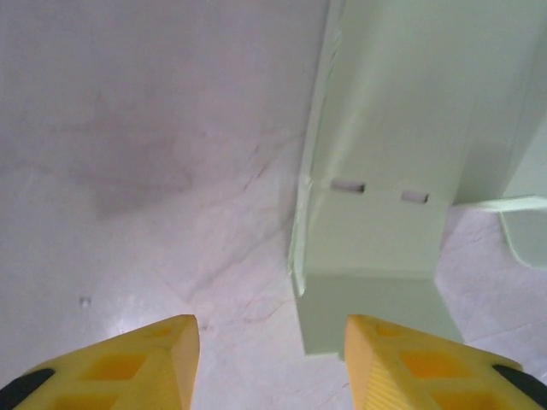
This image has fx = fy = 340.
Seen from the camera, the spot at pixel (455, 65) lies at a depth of 18.4 cm.
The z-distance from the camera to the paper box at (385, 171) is 18.0 cm.
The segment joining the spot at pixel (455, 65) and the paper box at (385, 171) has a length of 7.2 cm.
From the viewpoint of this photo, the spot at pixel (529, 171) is 21.8 cm away.
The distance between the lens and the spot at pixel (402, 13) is 16.8 cm.
